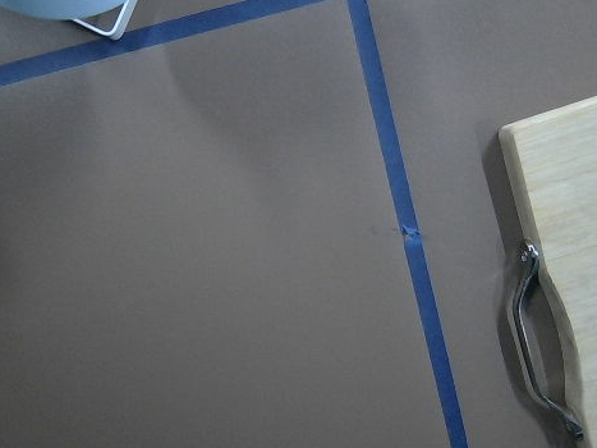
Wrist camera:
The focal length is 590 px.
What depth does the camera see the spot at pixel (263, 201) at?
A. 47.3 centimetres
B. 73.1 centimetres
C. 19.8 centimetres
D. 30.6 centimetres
D.
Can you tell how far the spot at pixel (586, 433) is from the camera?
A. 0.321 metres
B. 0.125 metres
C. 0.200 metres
A.
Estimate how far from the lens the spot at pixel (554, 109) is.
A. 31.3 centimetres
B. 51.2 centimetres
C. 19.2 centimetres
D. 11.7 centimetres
A.
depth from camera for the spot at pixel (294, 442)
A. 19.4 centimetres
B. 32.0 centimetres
B.
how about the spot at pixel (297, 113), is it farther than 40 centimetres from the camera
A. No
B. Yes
A.
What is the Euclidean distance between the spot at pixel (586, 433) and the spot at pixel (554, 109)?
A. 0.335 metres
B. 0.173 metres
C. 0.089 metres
B.
